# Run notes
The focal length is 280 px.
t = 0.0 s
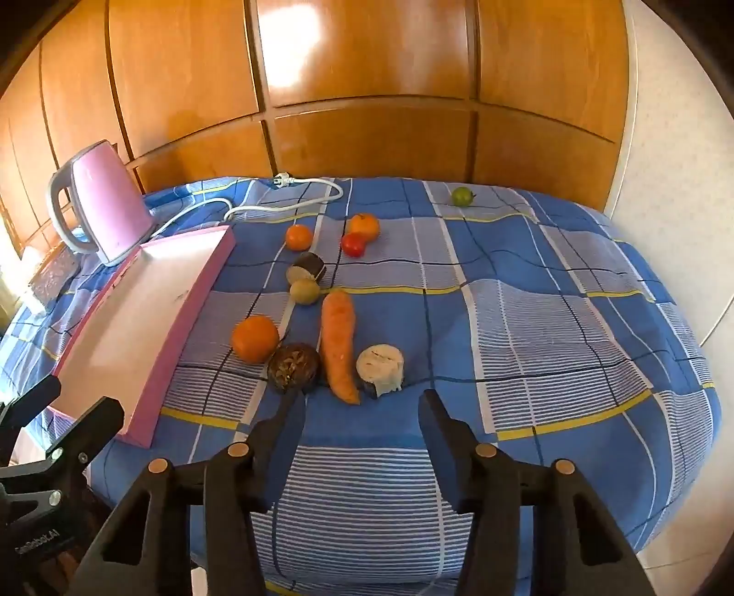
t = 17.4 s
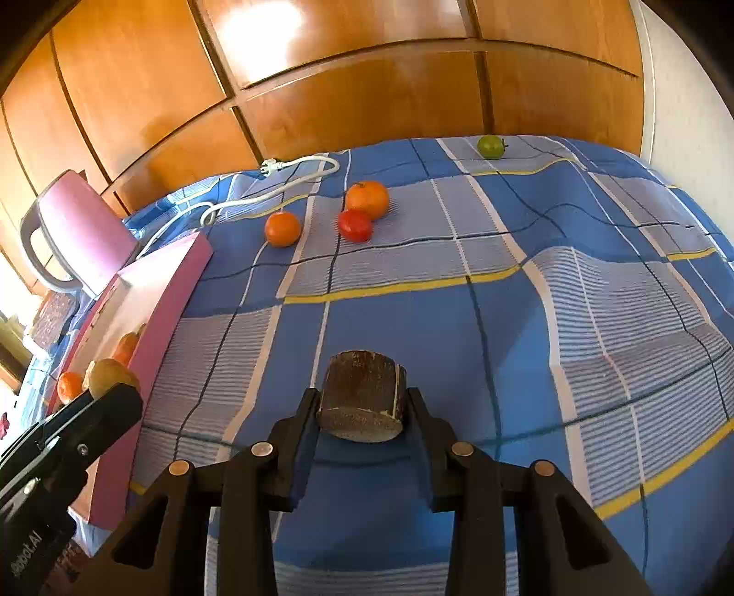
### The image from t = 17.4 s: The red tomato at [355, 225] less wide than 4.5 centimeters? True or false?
true

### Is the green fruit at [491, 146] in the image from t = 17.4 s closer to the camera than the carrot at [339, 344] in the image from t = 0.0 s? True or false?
false

